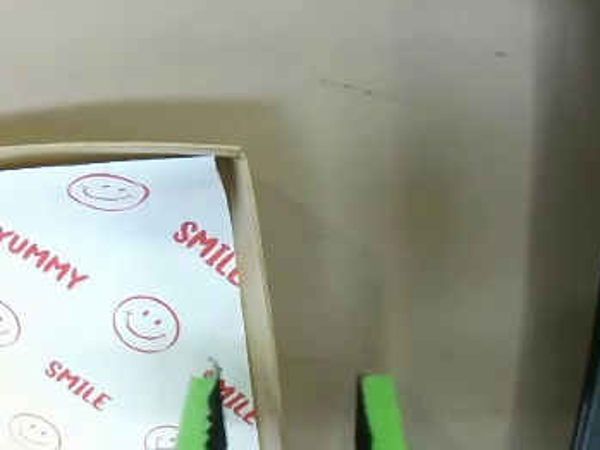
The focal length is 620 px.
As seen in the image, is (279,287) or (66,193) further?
(279,287)

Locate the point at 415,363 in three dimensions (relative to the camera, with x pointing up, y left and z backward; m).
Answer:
(-0.036, -0.030, -0.157)

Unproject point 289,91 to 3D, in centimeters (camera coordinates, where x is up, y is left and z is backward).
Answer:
(2.9, 0.2, -13.2)

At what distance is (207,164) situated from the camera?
123 mm

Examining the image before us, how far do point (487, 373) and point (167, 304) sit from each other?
0.085 meters

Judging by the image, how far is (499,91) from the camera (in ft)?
0.426

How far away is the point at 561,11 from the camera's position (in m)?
0.122

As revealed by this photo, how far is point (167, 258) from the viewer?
147mm

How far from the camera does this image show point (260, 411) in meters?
0.161

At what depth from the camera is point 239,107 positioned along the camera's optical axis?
0.134 metres

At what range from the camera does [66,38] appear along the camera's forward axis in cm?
12.9

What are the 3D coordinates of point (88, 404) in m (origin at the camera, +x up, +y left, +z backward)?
(-0.051, 0.060, -0.166)

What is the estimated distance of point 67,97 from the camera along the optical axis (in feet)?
0.440

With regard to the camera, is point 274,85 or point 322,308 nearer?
point 274,85

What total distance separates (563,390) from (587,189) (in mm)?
59

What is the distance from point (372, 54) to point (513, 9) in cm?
3.2

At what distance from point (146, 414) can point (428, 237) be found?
9.1 centimetres

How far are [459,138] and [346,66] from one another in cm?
3.0

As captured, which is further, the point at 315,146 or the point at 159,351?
the point at 159,351

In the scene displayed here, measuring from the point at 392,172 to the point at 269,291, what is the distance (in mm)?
42

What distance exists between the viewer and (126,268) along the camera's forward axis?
14.9cm
